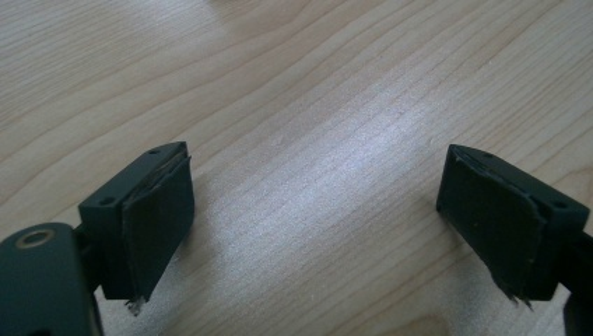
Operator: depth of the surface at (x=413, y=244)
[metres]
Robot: 0.099 m
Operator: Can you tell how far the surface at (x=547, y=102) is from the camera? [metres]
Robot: 0.124 m
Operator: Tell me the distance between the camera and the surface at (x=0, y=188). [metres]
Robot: 0.103 m
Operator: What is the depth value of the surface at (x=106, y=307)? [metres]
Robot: 0.089 m
